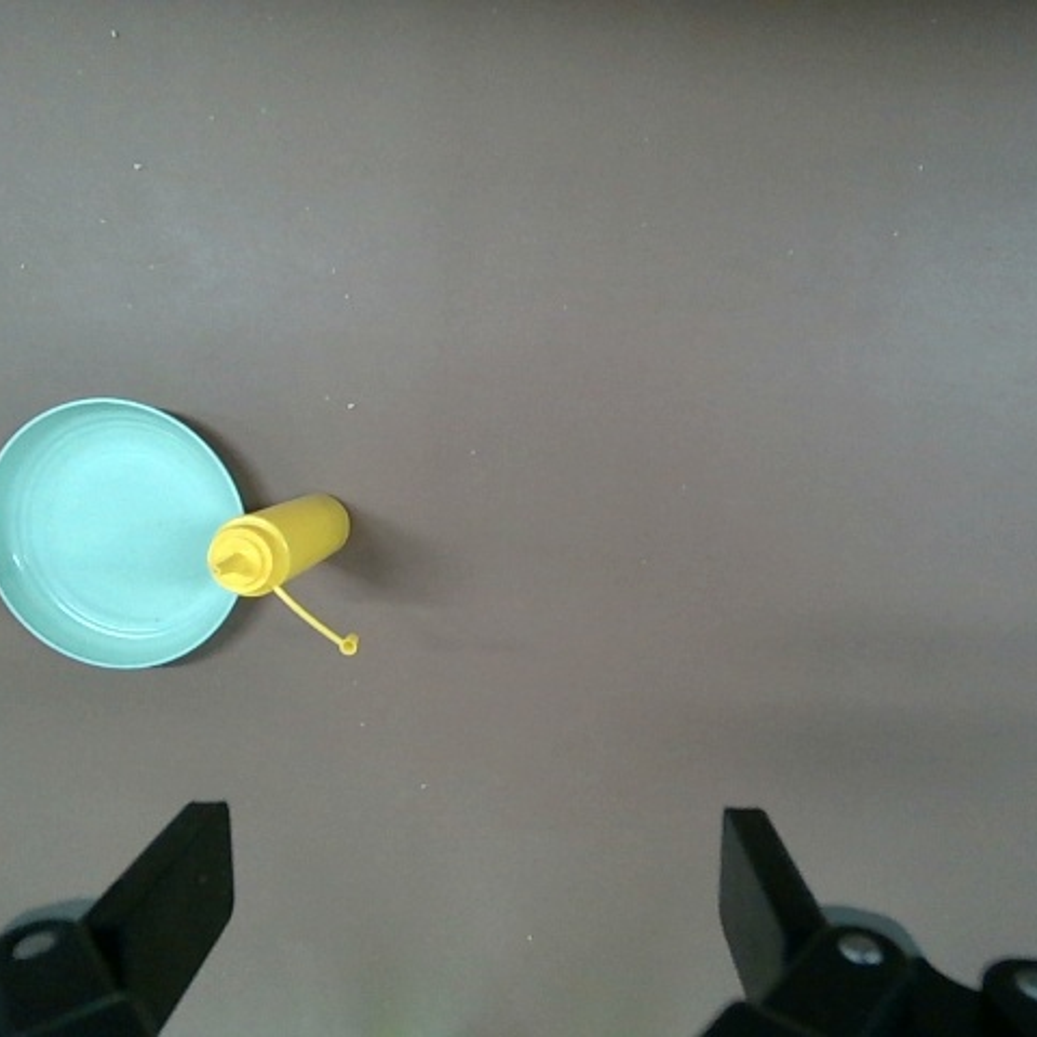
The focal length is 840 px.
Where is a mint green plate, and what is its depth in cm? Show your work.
Location: (109, 497)
Edge pixels: (111, 400), (111, 666)
Apparent size = 666 - 400 = 266 px
Physical size ≈ 19.6 cm
Distance from the camera = focal length · physical size / apparent size = 840 · 19.6 / 266 = 61.9 cm
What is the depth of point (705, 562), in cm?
60.8
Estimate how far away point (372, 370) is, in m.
0.600
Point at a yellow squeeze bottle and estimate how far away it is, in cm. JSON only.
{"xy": [262, 549], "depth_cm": 46.8}
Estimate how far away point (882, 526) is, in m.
0.599
